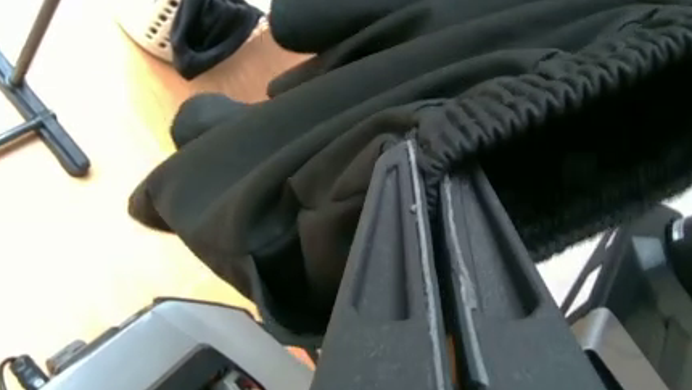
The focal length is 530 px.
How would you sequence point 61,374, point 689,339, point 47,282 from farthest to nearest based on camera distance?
point 47,282, point 61,374, point 689,339

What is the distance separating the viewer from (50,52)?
1098 millimetres

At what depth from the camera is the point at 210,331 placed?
0.88 meters

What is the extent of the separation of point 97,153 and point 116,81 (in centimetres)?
17.6

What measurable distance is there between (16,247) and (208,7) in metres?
0.54

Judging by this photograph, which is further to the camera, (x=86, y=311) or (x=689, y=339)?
(x=86, y=311)

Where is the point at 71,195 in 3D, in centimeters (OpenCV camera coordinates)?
(-52.4, 0.1, 104.8)

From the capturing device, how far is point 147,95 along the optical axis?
47.21 inches

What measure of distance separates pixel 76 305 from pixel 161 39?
1.839ft

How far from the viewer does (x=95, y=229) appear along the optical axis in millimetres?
1057

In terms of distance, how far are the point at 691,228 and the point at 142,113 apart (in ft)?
3.49

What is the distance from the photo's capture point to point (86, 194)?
106.5 cm

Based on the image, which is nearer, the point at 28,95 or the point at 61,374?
the point at 61,374

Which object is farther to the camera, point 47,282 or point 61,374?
point 47,282

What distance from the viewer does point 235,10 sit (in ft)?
3.25

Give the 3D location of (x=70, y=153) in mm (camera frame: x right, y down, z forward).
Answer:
(-525, -79, 1044)

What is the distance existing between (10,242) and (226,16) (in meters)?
0.55

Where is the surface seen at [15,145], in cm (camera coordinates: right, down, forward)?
(-60.7, -9.1, 101.1)

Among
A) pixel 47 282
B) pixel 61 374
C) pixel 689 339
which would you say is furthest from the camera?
pixel 47 282

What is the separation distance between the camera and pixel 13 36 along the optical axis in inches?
41.56

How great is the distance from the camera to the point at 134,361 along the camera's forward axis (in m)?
0.81

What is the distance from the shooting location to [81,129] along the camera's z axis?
1091mm

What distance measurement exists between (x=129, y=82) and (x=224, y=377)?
68.0 cm
